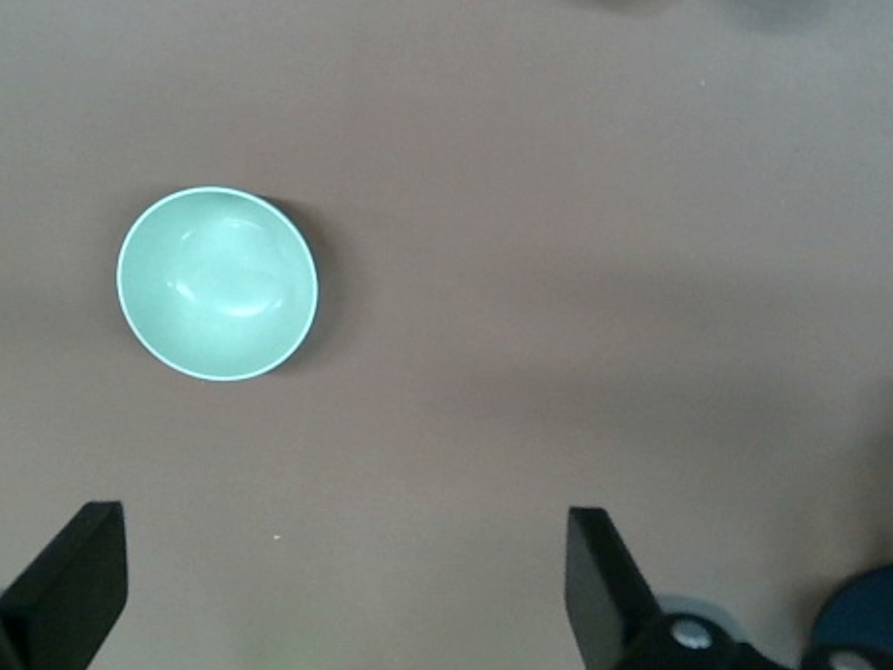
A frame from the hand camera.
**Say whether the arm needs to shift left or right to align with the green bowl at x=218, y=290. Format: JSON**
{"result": "left"}

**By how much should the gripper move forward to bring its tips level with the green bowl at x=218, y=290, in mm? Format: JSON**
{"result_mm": 395}

